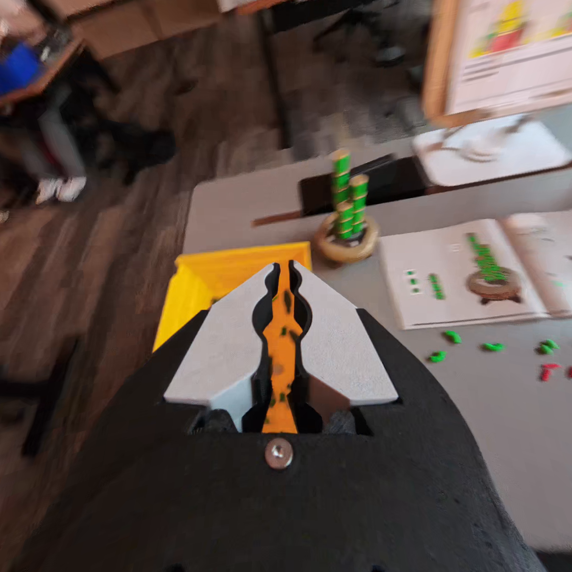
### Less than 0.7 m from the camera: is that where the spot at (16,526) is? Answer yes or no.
no

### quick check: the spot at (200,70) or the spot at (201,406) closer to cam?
the spot at (201,406)

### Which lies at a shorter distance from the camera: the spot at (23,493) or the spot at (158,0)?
the spot at (23,493)

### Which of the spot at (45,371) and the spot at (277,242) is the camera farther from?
the spot at (45,371)

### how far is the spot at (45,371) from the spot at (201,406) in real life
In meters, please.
1.843 m

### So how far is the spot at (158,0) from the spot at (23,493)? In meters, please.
5.924 m

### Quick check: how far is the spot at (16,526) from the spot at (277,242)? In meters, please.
1.636 m

